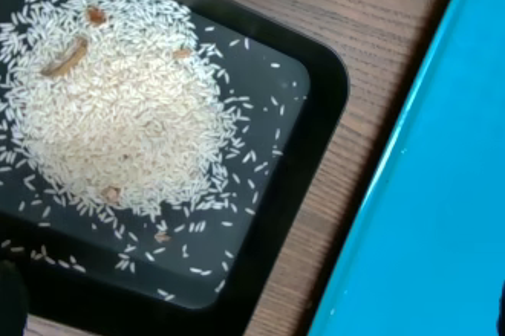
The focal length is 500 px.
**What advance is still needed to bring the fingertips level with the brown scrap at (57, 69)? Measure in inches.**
7.1 in or so.

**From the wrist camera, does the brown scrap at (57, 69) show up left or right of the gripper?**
Pretty sure it's left.

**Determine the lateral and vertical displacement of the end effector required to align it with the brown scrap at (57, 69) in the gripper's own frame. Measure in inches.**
Go 4.4 in left and 1.0 in down.

